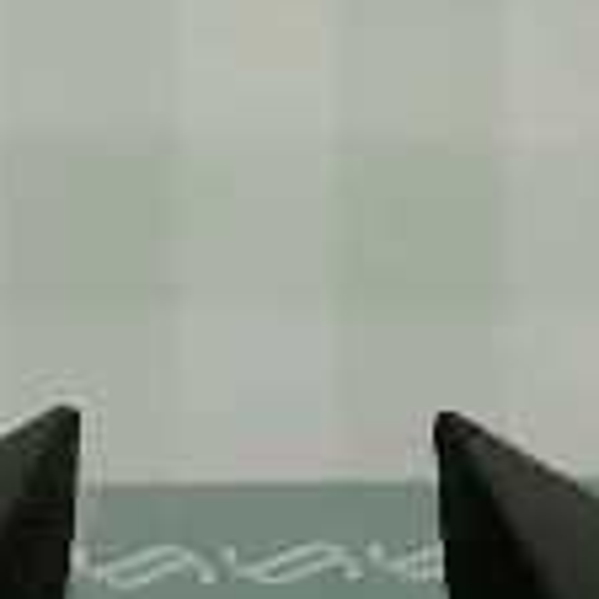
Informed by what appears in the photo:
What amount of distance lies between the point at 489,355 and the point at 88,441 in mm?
97

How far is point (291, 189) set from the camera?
0.991 ft

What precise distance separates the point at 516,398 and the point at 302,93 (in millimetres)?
89

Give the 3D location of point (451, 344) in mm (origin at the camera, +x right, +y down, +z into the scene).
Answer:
(36, 11, 308)

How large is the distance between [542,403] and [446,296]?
0.115 ft

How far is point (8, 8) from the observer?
29.3cm

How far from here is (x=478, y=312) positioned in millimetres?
308

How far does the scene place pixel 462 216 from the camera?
30.7 cm

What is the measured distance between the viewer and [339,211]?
0.30 meters

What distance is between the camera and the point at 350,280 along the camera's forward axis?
304 millimetres

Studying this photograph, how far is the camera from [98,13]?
11.63 inches

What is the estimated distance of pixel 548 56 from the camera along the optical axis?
307 millimetres

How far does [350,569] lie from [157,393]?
0.06 meters

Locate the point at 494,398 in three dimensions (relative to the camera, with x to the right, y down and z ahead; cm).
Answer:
(4.7, 2.4, 30.9)

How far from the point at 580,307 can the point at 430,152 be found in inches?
2.05

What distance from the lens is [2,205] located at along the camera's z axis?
29.5cm

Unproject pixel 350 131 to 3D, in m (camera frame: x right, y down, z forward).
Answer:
(0.012, -0.040, 0.303)

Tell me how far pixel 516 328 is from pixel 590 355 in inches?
0.77
